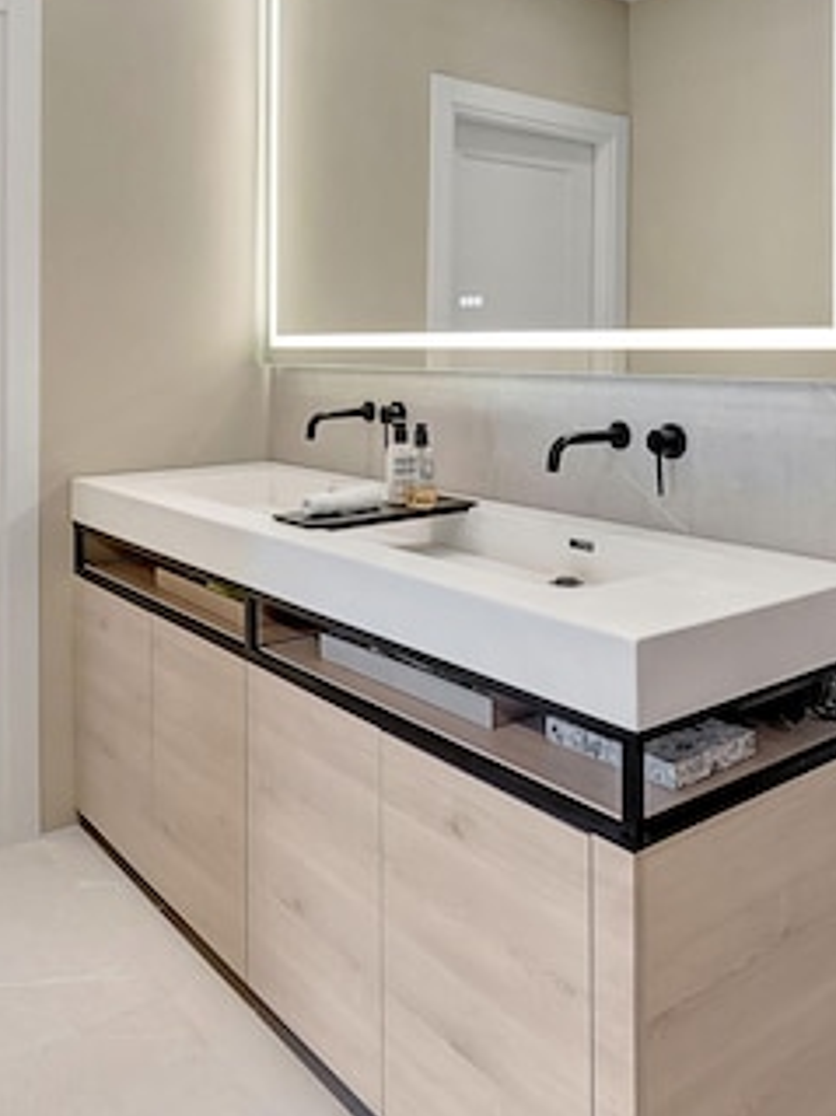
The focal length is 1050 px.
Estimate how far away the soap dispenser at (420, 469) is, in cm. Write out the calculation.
Edge pixels: (428, 424), (419, 507)
Physical span ≈ 17.7 cm
Span in pixels = √((428 - 419)² + (507 - 424)²) = 83 px
Distance from the camera = focal length · physical span / span in pixels = 1050 · 17.7 / 83 = 223.9 cm
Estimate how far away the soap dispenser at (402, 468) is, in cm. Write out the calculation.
Edge pixels: (401, 422), (399, 504)
Physical span ≈ 17.2 cm
Span in pixels = √((401 - 399)² + (504 - 422)²) = 82 px
Distance from the camera = focal length · physical span / span in pixels = 1050 · 17.2 / 82 = 220.2 cm
